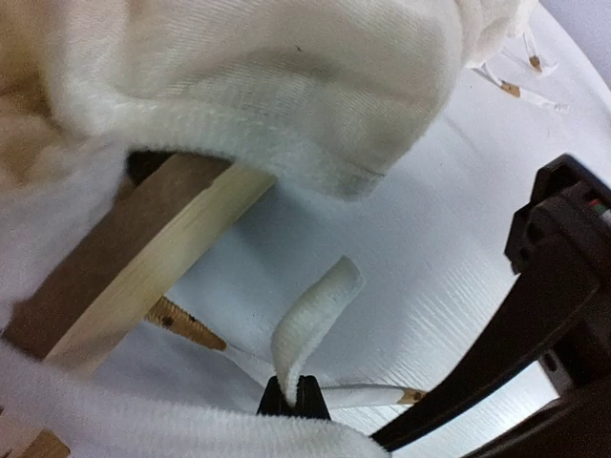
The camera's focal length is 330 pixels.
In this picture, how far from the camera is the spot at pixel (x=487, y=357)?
2.6 inches
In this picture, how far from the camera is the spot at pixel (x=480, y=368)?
2.6 inches
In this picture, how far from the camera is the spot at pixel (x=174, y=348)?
5.3 inches
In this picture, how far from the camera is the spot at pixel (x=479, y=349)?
2.7 inches
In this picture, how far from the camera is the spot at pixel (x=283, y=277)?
6.1 inches
